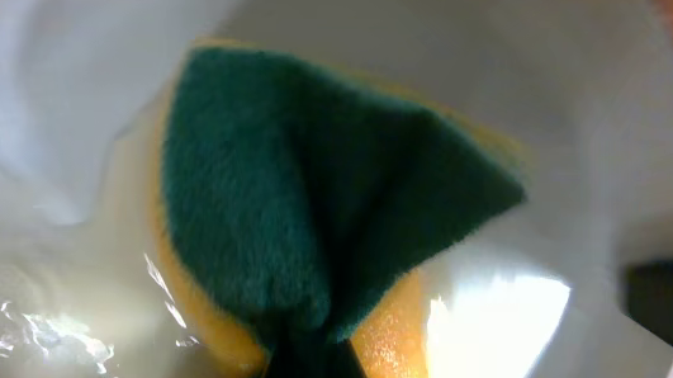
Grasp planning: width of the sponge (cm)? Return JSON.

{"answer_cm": 7.2}

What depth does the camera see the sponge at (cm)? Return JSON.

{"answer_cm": 10.6}

